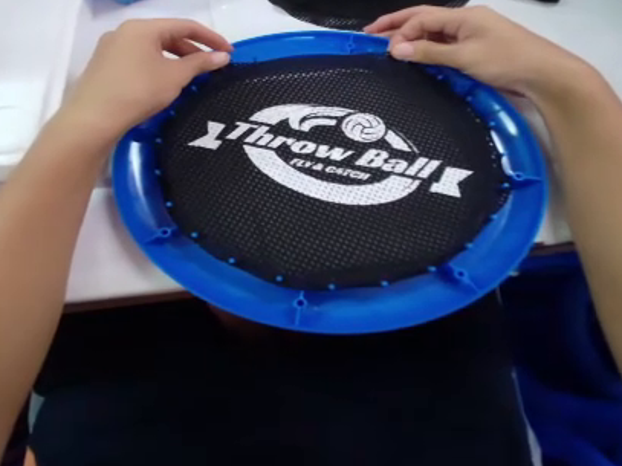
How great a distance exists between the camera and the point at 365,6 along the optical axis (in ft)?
1.279

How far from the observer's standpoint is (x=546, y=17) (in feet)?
1.383

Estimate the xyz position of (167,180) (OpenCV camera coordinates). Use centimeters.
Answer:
(-9.6, -4.5, 32.3)

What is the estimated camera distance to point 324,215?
32.6cm

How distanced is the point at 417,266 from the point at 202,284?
0.132m

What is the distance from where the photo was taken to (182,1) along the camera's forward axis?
0.389 m

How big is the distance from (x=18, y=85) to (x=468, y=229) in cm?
33.2

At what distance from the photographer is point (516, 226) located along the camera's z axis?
0.341m

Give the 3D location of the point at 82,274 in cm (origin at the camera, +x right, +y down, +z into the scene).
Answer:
(-15.1, 3.5, 33.5)

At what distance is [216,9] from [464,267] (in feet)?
1.124

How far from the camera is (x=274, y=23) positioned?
0.393m

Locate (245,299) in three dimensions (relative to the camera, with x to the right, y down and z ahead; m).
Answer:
(-0.040, 0.050, 0.316)

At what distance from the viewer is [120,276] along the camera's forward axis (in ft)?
1.088

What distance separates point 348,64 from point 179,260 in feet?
0.742

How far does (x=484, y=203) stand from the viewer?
0.339 metres

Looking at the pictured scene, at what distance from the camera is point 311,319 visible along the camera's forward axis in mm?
320
